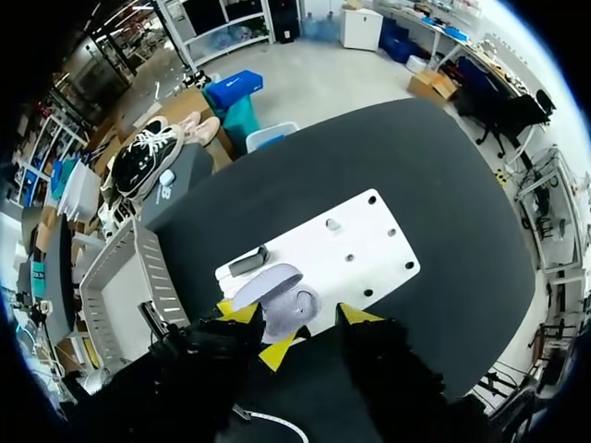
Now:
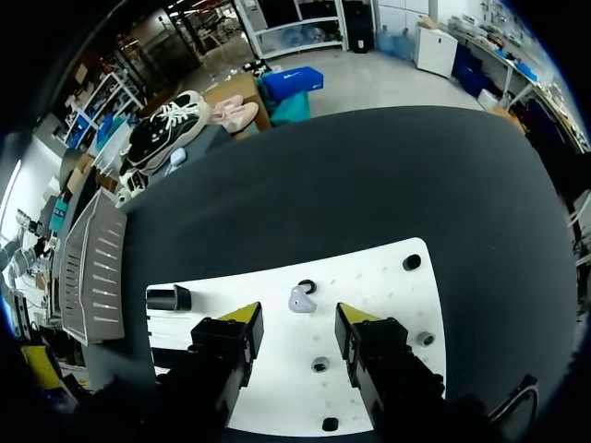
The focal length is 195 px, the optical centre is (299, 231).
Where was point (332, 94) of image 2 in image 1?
[269, 89]
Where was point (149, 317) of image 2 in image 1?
[223, 292]
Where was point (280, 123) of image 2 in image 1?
[233, 128]
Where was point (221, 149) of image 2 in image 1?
[235, 162]
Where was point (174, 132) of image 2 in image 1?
[158, 157]
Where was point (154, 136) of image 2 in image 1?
[141, 164]
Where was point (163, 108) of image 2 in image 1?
[138, 137]
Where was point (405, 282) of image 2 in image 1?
[372, 209]
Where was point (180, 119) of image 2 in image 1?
[161, 144]
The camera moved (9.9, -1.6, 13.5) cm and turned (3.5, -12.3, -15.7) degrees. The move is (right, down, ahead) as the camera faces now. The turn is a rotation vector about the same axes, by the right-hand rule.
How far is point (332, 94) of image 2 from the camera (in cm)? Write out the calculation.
Same point in image 1: (269, 89)
Lens distortion: too large to triangulate
Depth by eye ≈ 138.2 cm
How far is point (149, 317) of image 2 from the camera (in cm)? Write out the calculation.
Same point in image 1: (223, 292)
Lens distortion: too large to triangulate
Depth by eye ≈ 16.6 cm
